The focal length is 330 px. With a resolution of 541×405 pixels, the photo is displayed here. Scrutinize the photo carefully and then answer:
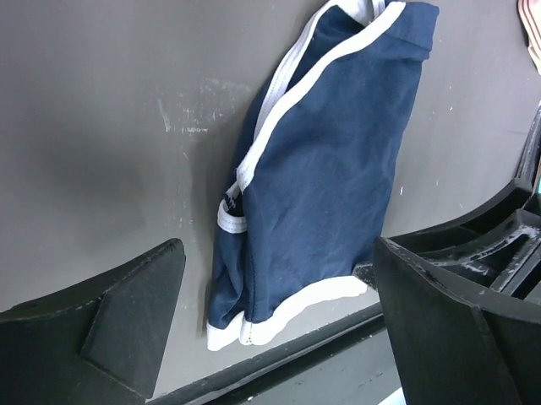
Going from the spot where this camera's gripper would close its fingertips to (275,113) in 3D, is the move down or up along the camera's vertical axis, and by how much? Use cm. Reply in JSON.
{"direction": "up", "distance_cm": 6.6}

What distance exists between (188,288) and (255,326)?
4.4 cm

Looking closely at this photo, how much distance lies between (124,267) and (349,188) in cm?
15.5

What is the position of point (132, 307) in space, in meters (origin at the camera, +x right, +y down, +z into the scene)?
(-0.042, 0.031, 0.097)

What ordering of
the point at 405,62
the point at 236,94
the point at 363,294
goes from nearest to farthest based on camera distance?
the point at 236,94, the point at 405,62, the point at 363,294

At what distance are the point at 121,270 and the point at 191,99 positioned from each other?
0.086 m

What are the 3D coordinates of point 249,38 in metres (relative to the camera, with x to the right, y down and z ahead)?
(-0.012, -0.081, 0.162)

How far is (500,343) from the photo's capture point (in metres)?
0.063

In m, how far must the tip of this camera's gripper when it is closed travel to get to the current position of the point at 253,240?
0.026

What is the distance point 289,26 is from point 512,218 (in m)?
0.160

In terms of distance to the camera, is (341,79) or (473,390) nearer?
(473,390)

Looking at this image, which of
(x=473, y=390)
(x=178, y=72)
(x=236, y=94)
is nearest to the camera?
(x=473, y=390)

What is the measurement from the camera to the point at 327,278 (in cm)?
24.2

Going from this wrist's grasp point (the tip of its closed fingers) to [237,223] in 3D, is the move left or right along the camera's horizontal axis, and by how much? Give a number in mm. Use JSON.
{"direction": "left", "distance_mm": 20}

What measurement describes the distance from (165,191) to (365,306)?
0.238 m

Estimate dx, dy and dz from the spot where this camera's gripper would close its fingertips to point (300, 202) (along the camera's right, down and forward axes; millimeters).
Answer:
(14, -20, 48)

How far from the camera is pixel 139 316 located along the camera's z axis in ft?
0.337

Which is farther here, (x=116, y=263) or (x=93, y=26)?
(x=116, y=263)

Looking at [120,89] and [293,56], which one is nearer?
[120,89]

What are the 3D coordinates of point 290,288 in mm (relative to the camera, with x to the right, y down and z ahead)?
(10, 56, 216)

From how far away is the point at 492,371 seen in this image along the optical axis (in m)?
0.065

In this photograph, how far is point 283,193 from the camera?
0.185 m

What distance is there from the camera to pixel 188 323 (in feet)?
0.633

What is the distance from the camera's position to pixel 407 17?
0.200 m

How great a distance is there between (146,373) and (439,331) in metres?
0.091

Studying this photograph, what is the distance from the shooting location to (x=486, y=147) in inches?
14.64

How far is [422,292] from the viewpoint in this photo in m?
0.096
